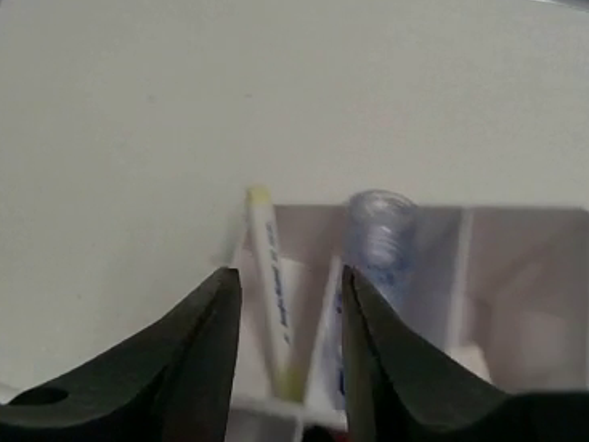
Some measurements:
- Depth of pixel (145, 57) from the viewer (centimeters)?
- Estimated at 43.1cm.
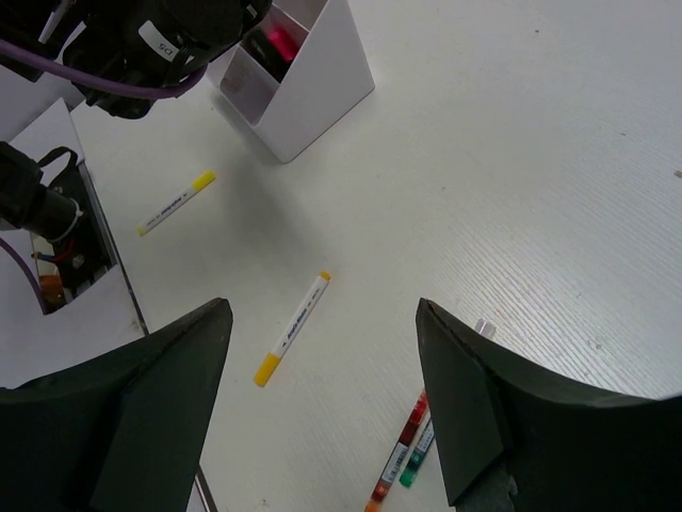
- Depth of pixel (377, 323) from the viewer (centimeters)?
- Estimated at 37.6cm.
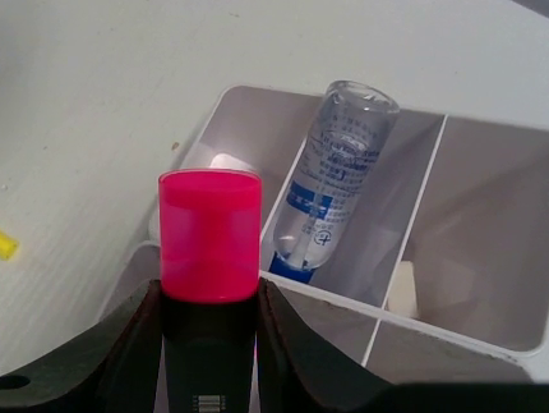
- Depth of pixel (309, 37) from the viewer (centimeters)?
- Estimated at 37.3cm.
